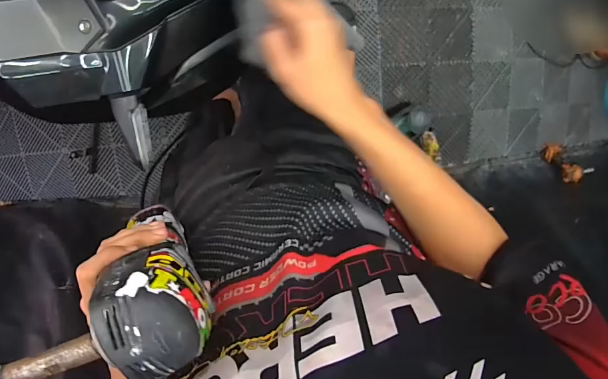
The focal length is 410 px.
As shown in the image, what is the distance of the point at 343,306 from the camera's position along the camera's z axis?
11.05 inches

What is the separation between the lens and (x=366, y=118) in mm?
384

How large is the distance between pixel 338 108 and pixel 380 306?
0.614 ft

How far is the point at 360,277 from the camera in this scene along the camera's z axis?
11.93 inches

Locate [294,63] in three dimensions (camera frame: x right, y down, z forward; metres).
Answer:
(-0.007, -0.116, 0.371)

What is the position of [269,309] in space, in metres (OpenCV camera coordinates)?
(-0.023, 0.093, 0.310)

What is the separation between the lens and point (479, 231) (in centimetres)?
36.5

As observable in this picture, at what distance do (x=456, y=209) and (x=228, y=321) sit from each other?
0.224 metres

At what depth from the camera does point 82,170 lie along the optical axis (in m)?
1.381

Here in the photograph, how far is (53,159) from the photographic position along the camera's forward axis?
52.07 inches

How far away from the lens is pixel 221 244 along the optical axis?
1.285ft

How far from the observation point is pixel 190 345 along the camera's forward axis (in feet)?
0.763

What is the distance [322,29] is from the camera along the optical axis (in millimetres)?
373

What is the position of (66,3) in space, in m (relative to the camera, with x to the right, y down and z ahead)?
(-0.224, -0.182, 0.321)
